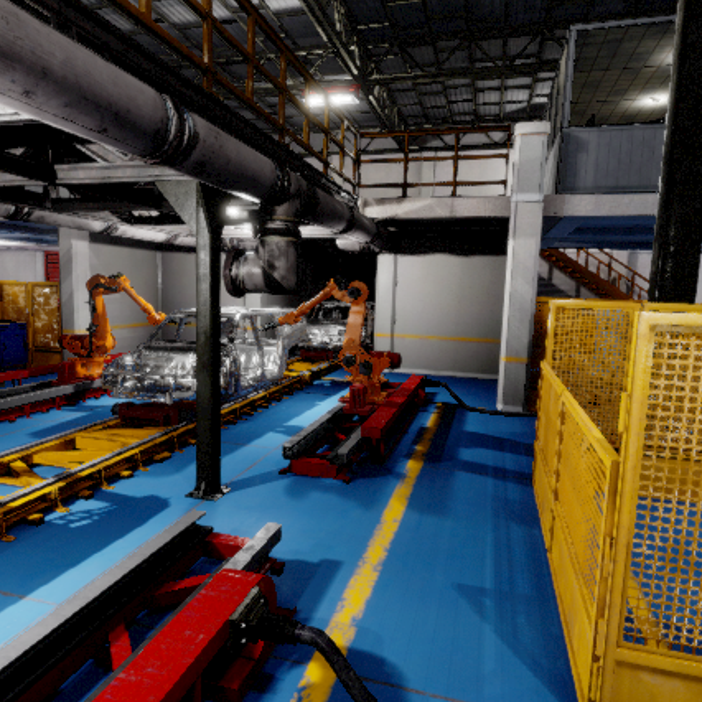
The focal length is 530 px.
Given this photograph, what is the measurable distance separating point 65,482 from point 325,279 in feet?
56.1

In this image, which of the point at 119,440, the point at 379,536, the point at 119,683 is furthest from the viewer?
the point at 119,440

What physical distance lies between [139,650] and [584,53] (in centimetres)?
1242

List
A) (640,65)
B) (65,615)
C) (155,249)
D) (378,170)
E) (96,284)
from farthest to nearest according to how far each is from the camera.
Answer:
(378,170) → (155,249) → (640,65) → (96,284) → (65,615)

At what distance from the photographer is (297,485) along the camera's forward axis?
619 cm

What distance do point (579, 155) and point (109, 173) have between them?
8298 millimetres

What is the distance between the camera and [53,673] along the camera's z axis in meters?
2.83

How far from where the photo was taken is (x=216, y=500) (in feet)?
18.5

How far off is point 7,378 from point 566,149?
1107 centimetres

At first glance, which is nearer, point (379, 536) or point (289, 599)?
point (289, 599)

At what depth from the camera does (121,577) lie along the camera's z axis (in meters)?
3.43

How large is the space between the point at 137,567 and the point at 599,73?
1301 cm

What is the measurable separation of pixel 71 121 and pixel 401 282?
12.0 m

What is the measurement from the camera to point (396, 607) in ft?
12.7

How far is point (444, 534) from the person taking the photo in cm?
508

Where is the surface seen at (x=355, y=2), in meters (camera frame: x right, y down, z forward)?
(0.09, -8.43, 12.87)

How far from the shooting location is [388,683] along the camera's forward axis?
3.12 m

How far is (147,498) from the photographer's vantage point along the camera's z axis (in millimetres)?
5634

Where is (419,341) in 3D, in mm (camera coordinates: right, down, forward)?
(1891, -242, 14720)

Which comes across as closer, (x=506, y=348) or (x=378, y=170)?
(x=506, y=348)

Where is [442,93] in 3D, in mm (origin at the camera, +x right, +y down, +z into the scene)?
(3162, -8944, 18501)

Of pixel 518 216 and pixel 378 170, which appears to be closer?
pixel 518 216

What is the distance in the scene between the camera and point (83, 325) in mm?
13100
